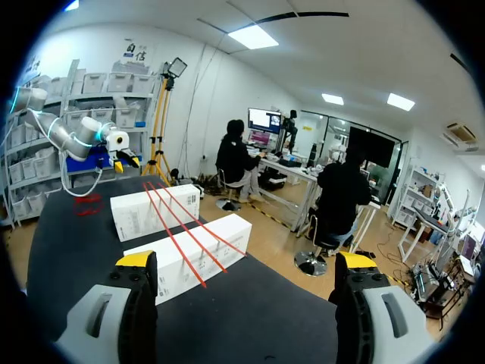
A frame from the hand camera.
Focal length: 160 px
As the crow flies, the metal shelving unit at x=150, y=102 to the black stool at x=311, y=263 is 2715 mm.
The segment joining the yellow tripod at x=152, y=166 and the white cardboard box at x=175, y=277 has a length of 1895 mm.
